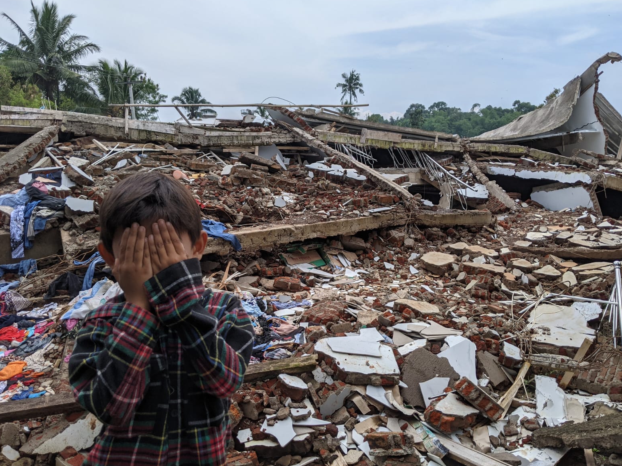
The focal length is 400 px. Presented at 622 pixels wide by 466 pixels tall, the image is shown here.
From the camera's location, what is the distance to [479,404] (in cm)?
303

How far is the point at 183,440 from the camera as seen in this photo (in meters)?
1.13

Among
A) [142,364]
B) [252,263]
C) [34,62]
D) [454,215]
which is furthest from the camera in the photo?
[34,62]

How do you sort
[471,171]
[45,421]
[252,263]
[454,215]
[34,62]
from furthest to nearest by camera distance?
[34,62], [471,171], [454,215], [252,263], [45,421]

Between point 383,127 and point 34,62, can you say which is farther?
point 34,62

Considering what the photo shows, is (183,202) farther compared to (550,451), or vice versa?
(550,451)

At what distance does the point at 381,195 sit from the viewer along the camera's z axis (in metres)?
7.03

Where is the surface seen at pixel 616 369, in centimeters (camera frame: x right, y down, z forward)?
(270, 120, 348)

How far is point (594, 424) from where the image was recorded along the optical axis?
2759 mm

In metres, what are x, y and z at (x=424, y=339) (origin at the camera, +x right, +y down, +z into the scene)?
(1.10, 1.02, 3.79)

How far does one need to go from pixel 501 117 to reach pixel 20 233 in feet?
243

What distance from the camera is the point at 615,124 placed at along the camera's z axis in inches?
550

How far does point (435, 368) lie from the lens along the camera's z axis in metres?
3.43

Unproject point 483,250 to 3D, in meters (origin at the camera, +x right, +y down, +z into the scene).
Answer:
(2.77, 0.28, 6.33)

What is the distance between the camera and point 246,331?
1.26m

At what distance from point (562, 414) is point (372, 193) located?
4756 mm

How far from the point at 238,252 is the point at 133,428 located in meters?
4.25

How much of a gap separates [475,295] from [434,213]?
7.81ft

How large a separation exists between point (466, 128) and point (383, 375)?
67.4 m

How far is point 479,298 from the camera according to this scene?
16.2 feet

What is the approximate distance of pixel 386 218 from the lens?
666 centimetres

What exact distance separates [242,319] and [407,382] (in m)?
2.48

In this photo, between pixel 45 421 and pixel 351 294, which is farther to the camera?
pixel 351 294
